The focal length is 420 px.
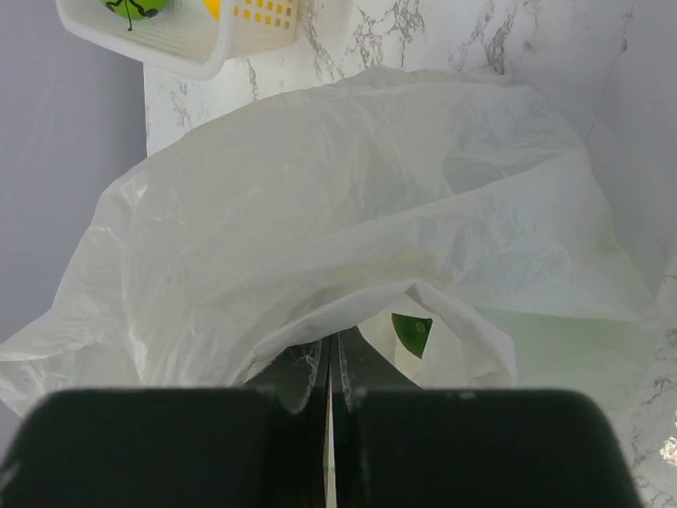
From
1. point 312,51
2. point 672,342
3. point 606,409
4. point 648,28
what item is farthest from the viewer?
point 312,51

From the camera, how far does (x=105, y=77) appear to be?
2.009 ft

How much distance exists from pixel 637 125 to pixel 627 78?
0.027 m

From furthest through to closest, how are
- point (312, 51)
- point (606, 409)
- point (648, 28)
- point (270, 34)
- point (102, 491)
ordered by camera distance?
point (312, 51) → point (270, 34) → point (606, 409) → point (648, 28) → point (102, 491)

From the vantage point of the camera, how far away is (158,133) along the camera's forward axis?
1.978 feet

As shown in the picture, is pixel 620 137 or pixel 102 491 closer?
pixel 102 491

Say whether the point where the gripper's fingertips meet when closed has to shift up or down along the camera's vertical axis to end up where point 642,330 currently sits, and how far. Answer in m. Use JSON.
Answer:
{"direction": "down", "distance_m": 0.026}

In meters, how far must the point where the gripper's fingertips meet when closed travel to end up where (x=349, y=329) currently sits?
0.035

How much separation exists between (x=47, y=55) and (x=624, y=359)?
0.728 m

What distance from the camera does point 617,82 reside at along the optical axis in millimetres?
237

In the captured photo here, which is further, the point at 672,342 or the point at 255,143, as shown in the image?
the point at 672,342

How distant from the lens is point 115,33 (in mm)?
425

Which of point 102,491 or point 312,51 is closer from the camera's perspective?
point 102,491

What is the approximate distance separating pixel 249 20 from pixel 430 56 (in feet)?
0.469

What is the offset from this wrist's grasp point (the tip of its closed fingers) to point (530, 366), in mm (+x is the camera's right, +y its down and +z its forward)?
(136, 56, 135)

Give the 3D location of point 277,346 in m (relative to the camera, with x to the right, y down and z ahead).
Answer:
(-0.013, 0.021, 0.093)

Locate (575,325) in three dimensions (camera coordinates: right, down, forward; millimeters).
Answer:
(157, 46, 269)

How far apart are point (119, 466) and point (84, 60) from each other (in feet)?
2.355

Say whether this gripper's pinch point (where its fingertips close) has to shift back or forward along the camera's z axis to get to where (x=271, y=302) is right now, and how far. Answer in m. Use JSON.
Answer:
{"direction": "back", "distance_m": 0.048}

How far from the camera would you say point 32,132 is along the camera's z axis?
571 millimetres

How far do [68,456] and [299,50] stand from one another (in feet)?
1.365

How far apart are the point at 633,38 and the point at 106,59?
653mm

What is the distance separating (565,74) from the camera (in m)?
0.253

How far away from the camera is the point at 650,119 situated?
0.757ft

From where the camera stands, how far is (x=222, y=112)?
49.2 centimetres

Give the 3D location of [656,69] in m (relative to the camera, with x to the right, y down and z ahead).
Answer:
(0.176, -0.102, 0.225)

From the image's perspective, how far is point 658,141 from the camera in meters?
0.231
